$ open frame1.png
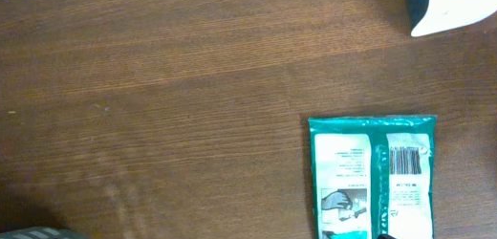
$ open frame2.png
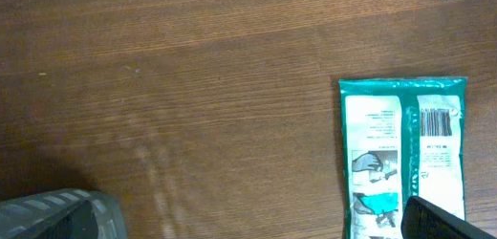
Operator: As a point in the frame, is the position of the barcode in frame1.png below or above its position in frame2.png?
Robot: below
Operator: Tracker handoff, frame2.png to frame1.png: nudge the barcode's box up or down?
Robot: down
